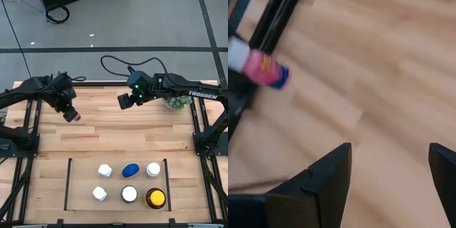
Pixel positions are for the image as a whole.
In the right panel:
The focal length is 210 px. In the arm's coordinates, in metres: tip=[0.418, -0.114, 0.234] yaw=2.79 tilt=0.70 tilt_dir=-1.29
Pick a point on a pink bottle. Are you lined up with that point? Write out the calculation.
Pink bottle: pixel (258, 63)
Spot straight below the gripper: (449, 153)
Error right in the image ≈ -0.201 m
Error up in the image ≈ 0.110 m
Image right, in the arm's axes = (cos(yaw), sin(yaw)) = (cos(2.79), sin(2.79)) = (-0.939, 0.344)
Image up, in the arm's axes = (-sin(yaw), cos(yaw)) = (-0.344, -0.939)
Move = error right * image right + error up * image up = -0.201 * (-0.939, 0.344) + 0.110 * (-0.344, -0.939) = (0.151, -0.172) m
New position = tip + move = (0.418, -0.114) + (0.151, -0.172) = (0.569, -0.286) m
Distance to move = sqrt(0.151^2 + (-0.172)^2) = 0.229 m
Lined up (within 0.02 m)? 0.229 >= 0.02, so no
